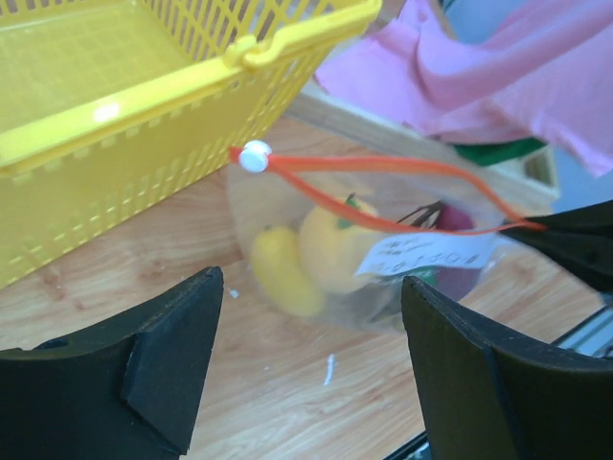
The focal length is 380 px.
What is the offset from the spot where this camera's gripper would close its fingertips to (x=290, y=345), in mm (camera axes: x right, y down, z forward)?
(-23, 104, 261)

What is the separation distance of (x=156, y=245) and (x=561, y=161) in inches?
28.96

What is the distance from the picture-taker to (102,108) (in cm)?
17.4

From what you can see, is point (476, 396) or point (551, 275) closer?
point (476, 396)

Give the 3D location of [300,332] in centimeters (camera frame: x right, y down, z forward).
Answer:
(-1.4, 11.1, 42.0)

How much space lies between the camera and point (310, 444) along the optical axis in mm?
382

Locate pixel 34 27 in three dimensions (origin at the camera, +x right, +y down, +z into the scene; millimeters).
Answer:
(-306, -227, 408)

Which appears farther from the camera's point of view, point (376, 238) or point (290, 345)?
point (290, 345)

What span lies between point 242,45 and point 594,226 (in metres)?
0.226

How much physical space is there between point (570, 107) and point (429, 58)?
0.298m

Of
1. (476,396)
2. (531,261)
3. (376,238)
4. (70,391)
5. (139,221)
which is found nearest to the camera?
(70,391)

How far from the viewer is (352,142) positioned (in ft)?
1.815

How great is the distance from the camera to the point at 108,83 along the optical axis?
42.3cm

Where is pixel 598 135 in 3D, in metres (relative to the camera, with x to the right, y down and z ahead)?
(0.286, -0.098, 0.369)

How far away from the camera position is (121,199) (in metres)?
0.311

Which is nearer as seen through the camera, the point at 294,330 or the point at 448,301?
the point at 448,301

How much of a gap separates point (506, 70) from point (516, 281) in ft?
1.041

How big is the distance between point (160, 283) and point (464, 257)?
289 mm

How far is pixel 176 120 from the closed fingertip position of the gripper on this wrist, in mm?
160

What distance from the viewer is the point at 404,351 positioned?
0.465 metres

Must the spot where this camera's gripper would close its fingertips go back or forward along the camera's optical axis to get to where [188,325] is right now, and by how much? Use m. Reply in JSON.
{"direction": "back", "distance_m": 0.040}

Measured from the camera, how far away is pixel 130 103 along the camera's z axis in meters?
0.181

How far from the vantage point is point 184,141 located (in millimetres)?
288

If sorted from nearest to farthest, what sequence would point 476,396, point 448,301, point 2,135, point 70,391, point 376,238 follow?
point 70,391 < point 476,396 < point 448,301 < point 2,135 < point 376,238

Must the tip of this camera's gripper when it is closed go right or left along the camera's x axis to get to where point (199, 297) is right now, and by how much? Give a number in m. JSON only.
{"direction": "left", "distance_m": 0.036}

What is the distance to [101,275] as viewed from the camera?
0.359 metres

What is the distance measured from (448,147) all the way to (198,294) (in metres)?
0.518
